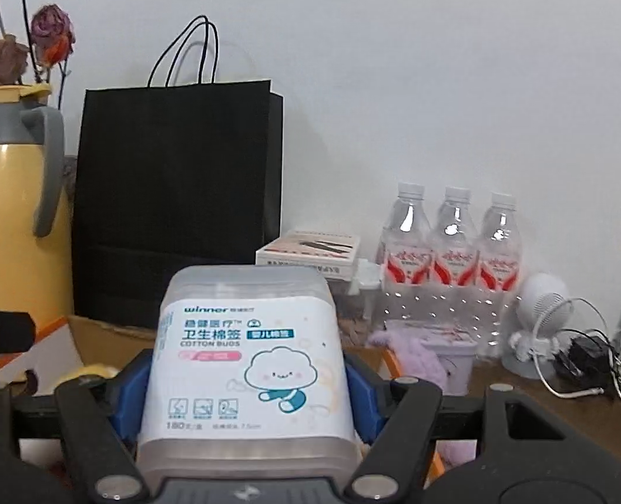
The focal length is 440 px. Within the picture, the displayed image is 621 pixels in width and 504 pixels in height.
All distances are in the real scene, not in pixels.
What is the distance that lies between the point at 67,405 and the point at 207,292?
52 millimetres

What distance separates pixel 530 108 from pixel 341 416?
0.580 m

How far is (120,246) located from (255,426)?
1.537 feet

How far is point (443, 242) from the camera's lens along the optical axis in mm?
537

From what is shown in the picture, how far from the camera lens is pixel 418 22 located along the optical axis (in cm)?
52.4

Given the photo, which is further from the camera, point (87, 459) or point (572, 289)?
point (572, 289)

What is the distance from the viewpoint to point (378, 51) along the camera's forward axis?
53.7 cm

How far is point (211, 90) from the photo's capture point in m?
0.459

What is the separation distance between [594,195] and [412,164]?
288 millimetres

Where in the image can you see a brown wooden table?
[608,430]

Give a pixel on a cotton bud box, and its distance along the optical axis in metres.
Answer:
[247, 361], 0.102 metres

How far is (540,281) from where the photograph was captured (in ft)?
1.712

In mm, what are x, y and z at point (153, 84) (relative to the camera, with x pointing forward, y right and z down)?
(568, -220, -243)

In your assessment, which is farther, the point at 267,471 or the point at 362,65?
the point at 362,65

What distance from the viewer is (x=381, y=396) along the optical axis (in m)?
0.099

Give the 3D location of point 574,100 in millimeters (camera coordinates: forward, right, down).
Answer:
(520, 389, -214)

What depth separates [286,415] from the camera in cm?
9.1

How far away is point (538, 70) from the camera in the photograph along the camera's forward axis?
519 millimetres

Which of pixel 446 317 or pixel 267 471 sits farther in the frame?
pixel 446 317

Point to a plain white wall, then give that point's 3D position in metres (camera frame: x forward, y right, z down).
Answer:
(366, 9), at (0.527, 0.085, -0.328)
